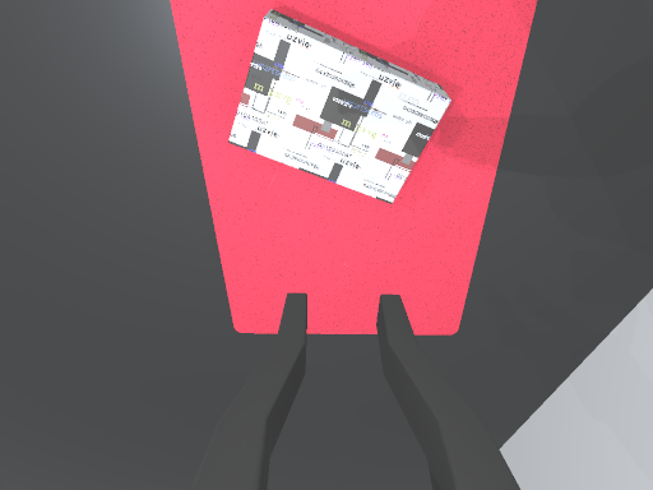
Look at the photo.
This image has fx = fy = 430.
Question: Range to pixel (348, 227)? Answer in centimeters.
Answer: 39.6 cm

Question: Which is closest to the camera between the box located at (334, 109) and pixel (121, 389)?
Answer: The box located at (334, 109)

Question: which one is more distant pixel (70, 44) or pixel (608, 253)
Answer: Pixel (608, 253)

